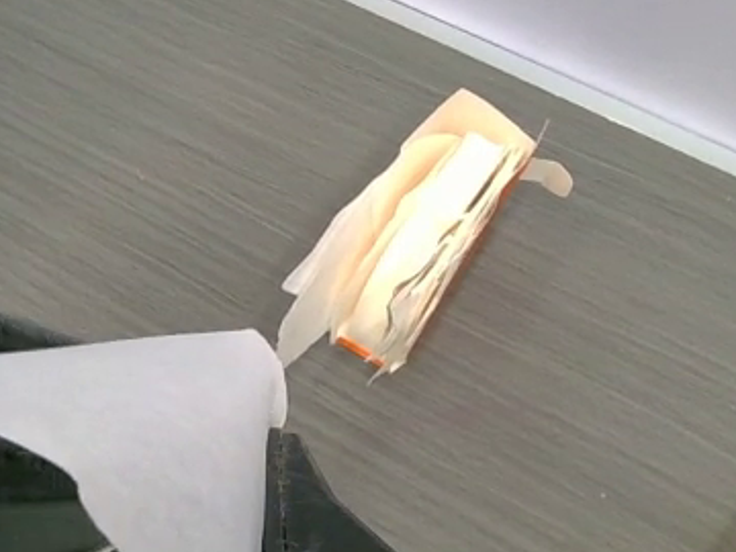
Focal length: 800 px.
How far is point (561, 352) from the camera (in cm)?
54.1
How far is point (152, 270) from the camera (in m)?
0.579
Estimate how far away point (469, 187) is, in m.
0.463
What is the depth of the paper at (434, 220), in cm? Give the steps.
True span ~ 18.9 cm
Edge pixels: (317, 340), (522, 131)
Span in the image = sqrt((522 - 317)**2 + (340 - 131)**2) = 293 px
Depth = focal length * true span / span in the image = 800 * 18.9 / 293 = 51.6 cm
